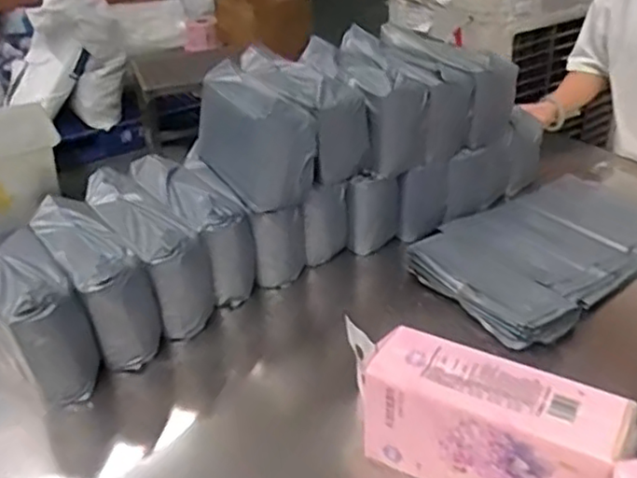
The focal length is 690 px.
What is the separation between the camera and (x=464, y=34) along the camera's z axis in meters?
1.71

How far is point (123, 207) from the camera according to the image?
1036 mm

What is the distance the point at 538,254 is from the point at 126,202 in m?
0.66

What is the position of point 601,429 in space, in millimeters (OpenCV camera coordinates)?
(259, 175, 634)

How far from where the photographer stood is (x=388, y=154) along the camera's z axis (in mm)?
1100

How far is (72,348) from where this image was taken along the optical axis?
81.6cm

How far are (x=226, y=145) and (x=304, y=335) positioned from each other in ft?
1.14

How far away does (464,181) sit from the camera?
1.23 metres

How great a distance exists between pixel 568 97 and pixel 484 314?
2.507 ft

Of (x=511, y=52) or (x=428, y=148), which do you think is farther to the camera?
(x=511, y=52)

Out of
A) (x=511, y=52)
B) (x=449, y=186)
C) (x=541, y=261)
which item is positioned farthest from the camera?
(x=511, y=52)

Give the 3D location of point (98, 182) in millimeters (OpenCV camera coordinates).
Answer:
(-346, -89, 1073)

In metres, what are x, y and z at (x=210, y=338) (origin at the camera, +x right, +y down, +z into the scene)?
(-0.159, 0.146, 1.006)

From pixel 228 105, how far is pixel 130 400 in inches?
18.36

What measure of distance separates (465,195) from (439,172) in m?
0.10

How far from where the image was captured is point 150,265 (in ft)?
2.95

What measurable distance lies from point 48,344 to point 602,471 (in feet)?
1.94

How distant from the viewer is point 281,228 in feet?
3.42

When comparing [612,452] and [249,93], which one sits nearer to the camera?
[612,452]

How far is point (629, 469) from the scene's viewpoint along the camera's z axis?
600 millimetres

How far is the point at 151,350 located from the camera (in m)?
0.92

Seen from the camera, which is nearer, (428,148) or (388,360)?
(388,360)

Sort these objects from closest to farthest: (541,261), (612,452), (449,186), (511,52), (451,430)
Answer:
(612,452)
(451,430)
(541,261)
(449,186)
(511,52)
